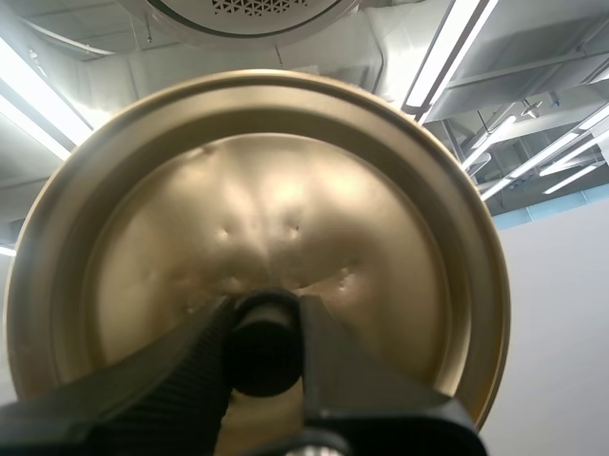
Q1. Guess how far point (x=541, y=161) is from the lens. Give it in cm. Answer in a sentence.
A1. Point (x=541, y=161) appears at a camera distance of 487 cm.

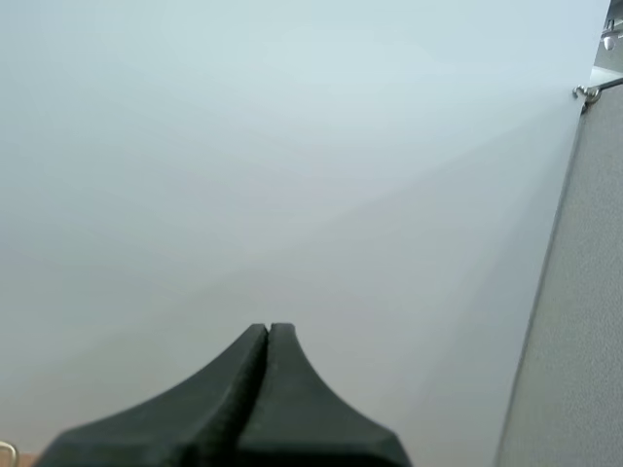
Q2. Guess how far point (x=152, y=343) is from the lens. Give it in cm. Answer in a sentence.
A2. Point (x=152, y=343) appears at a camera distance of 51 cm.

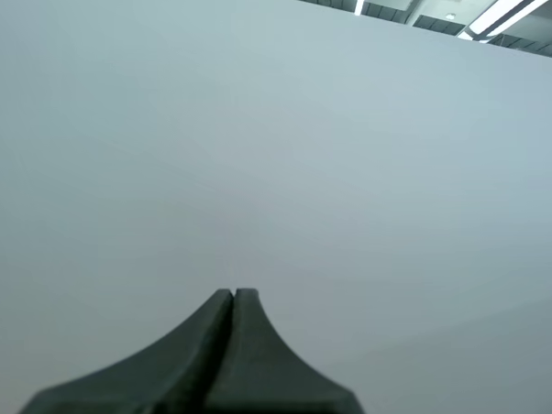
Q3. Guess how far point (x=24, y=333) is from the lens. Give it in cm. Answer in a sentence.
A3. Point (x=24, y=333) appears at a camera distance of 53 cm.

